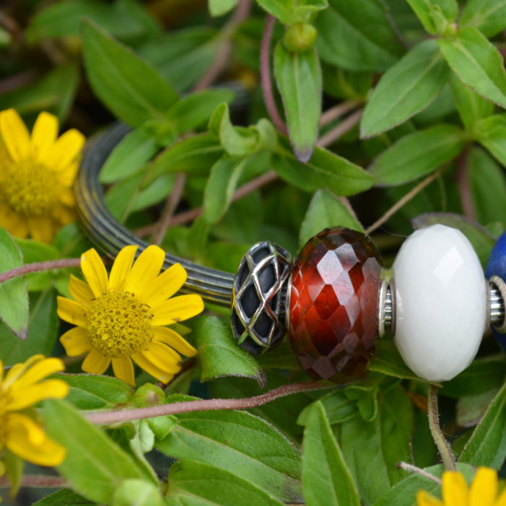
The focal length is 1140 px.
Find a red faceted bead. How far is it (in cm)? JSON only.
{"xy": [335, 304], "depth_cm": 10.1}
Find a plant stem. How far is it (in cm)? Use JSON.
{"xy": [205, 403], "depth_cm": 10.3}
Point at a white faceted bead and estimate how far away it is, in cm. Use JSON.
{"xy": [438, 303], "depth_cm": 10.1}
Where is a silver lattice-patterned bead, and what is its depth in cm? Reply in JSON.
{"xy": [261, 297], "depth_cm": 10.3}
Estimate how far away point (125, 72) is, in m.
0.131
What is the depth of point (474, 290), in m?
0.103
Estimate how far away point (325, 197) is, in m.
0.116
